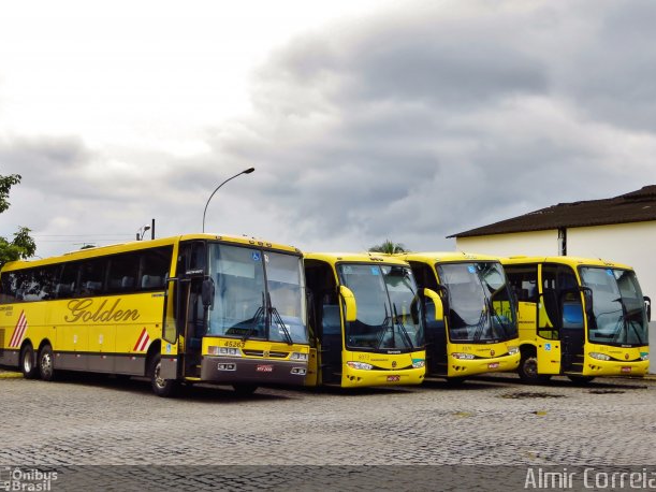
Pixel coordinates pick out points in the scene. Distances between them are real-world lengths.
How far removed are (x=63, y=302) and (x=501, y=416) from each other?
1278cm

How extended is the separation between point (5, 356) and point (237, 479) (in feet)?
63.6

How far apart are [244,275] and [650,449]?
879 cm

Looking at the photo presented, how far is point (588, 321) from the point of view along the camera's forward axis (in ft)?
72.1

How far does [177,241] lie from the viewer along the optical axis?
1744cm

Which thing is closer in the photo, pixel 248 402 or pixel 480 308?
pixel 248 402

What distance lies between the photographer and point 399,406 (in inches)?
630

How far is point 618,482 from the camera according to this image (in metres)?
8.07

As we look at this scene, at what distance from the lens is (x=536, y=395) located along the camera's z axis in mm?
18822

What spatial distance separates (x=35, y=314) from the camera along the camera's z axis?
78.3ft

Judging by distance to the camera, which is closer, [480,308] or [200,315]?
[200,315]

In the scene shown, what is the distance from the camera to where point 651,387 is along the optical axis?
22.8 metres

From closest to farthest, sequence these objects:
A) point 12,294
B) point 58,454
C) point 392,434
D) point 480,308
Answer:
point 58,454
point 392,434
point 480,308
point 12,294

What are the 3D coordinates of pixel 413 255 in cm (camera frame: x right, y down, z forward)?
(221, 23, 2257)

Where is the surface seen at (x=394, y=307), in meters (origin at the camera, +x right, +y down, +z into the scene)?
(1.48, 1.37, 19.52)

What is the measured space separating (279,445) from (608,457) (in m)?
3.74

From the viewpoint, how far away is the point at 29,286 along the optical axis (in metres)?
24.8

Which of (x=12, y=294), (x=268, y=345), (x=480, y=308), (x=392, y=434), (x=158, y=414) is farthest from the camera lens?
(x=12, y=294)

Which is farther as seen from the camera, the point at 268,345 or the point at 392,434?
the point at 268,345

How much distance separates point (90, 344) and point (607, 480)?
14991 millimetres

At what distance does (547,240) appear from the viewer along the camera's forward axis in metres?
46.5

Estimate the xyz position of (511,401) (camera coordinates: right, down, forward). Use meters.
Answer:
(3.59, 3.03, 17.19)

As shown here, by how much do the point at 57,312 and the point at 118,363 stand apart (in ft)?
13.8
